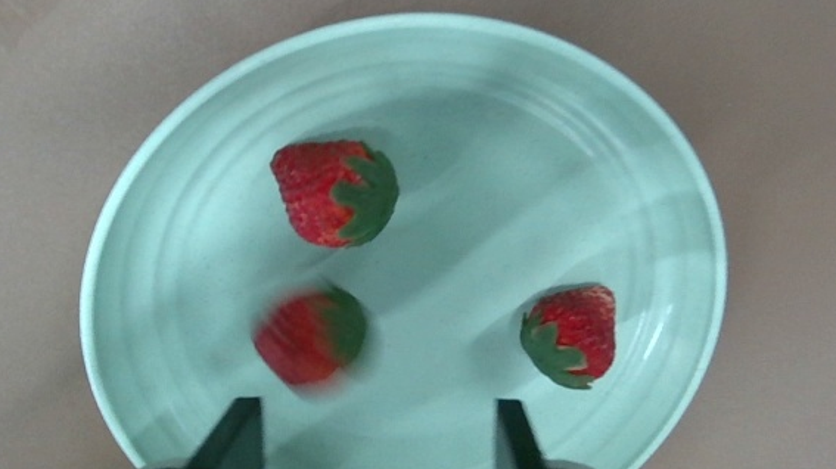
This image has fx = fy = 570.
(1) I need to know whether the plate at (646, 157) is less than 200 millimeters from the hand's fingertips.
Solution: yep
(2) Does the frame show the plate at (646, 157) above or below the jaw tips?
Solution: above
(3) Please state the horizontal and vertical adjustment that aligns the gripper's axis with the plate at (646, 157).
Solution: 80 millimeters to the right; 77 millimeters up
